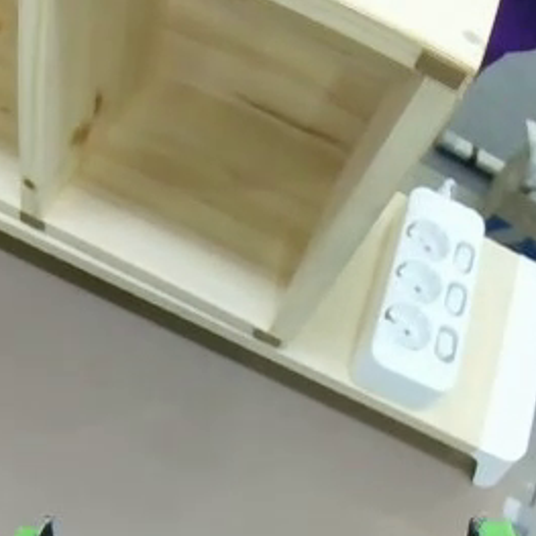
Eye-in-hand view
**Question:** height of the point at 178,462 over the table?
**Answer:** 0.0 cm

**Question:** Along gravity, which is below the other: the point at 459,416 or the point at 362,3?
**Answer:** The point at 459,416

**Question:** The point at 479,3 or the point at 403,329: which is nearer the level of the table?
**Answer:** The point at 403,329

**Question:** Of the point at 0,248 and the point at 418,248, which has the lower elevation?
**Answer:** The point at 0,248

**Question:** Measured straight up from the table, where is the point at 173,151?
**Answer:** 7.3 cm

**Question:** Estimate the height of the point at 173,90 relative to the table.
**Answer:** 7.6 cm

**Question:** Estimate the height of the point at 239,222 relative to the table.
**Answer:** 7.0 cm

